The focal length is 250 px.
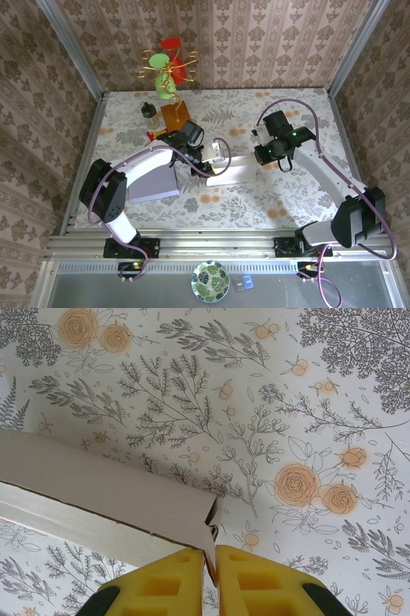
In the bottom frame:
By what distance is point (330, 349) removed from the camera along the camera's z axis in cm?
22.1

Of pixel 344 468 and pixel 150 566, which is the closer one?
pixel 150 566

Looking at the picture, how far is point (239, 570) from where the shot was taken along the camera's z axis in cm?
7.2

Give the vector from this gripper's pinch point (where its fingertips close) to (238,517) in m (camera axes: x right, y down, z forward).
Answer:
(0.028, 0.017, 0.143)

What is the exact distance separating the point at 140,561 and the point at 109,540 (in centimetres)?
1.5

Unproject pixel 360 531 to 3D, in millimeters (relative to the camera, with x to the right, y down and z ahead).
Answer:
(139, 63, 224)

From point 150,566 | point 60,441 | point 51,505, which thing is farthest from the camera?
point 60,441

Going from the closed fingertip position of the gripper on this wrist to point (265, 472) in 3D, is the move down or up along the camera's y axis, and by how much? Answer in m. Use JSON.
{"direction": "up", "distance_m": 0.026}

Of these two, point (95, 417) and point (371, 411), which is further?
point (95, 417)

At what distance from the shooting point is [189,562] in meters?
0.077

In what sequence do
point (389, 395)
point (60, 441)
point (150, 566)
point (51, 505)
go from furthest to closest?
1. point (60, 441)
2. point (389, 395)
3. point (51, 505)
4. point (150, 566)

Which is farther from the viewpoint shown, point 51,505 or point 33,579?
point 33,579

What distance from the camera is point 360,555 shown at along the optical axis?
0.738 feet

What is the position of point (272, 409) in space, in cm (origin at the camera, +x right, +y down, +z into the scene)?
(5.9, -4.8, 22.8)

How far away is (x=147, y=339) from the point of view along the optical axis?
9.38 inches

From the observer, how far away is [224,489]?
236mm

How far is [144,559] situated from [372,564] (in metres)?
0.224

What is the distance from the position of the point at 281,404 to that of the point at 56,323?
0.237 metres

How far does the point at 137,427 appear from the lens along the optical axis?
9.56 inches

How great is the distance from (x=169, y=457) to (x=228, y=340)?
12.1 centimetres

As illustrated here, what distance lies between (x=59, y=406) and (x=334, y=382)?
26.4 cm

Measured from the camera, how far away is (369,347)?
0.713 ft

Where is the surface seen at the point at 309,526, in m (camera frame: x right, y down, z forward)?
(0.095, 0.059, 0.229)

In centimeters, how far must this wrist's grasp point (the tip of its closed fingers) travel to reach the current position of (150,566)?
2.6

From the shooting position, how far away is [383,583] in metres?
0.224

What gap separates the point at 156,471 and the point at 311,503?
0.488 feet

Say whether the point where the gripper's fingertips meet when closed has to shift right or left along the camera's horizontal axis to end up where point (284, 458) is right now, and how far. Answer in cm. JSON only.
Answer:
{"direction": "right", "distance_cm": 7.0}
